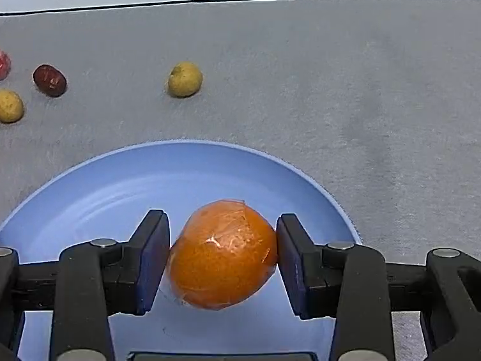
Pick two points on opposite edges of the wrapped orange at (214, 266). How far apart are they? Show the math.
Actual size ≈ 3.5 cm
Edges: (187, 303), (256, 211)
Size in pixels = √((256 − 187)² + (303 − 211)²) = 115 px
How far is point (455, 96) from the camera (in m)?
0.323
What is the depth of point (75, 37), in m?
0.450
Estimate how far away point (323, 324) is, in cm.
20.0
